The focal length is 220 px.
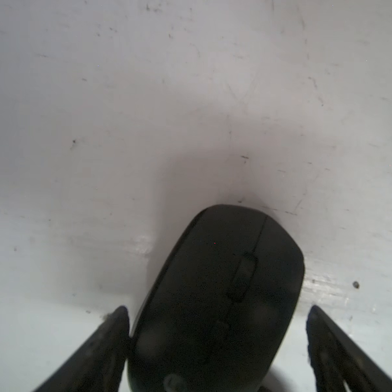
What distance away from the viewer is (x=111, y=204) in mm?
107

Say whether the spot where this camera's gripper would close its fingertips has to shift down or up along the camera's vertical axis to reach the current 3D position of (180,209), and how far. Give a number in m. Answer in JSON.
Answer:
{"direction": "up", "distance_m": 0.043}

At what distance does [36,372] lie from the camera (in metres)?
0.130

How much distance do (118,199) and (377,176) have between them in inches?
4.65

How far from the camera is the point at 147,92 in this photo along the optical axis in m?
0.095

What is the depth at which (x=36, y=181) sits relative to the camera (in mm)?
108

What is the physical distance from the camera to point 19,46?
0.319 ft

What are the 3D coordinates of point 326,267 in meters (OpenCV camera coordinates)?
(0.064, 0.033, 0.102)

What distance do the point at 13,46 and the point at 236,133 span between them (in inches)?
3.87

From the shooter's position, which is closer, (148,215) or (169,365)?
(169,365)

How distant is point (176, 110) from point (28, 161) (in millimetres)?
71

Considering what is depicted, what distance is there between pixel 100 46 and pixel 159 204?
6.6cm

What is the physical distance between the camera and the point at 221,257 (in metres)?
0.084

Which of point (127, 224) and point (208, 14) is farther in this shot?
point (127, 224)

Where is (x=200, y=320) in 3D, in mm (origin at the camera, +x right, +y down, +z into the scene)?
(2, 43, 82)

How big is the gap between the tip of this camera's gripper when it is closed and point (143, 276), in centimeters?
4.1

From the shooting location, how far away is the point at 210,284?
8.3 centimetres

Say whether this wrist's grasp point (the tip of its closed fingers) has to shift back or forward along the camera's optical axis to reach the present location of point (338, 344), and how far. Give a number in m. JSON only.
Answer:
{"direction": "back", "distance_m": 0.027}

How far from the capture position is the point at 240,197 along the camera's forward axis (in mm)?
100

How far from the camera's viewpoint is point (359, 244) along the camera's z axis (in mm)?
98

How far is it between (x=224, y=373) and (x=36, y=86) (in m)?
0.132

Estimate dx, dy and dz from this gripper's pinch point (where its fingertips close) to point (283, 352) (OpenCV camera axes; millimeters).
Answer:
(37, 29, 18)

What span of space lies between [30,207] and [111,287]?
0.171 feet

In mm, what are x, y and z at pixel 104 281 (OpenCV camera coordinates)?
(-45, 40, 116)
